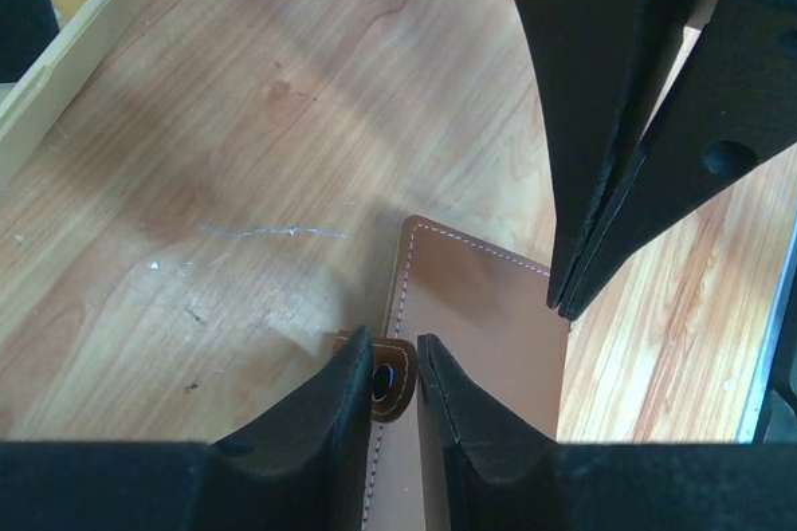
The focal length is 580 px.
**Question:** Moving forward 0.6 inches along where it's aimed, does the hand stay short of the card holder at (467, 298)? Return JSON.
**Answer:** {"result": true}

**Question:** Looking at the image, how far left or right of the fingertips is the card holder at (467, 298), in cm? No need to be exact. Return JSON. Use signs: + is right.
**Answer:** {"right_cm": 2}

